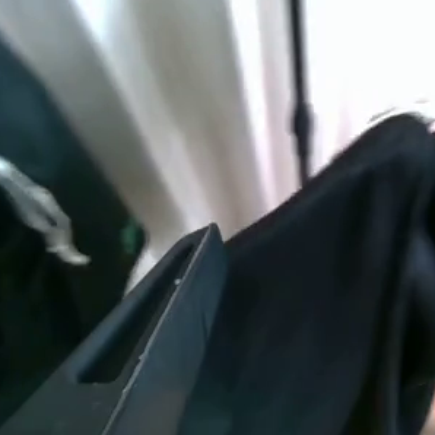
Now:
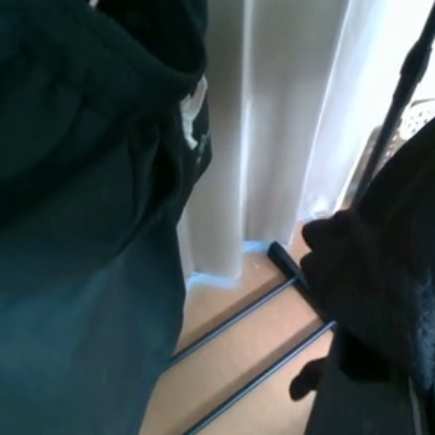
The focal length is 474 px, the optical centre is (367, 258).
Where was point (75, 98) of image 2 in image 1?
out of view
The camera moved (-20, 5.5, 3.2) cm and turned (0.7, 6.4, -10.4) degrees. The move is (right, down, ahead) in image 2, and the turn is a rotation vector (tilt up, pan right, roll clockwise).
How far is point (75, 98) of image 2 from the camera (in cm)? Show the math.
In image 1: out of view, so can't triangulate
Estimated depth ~ 22.0 cm
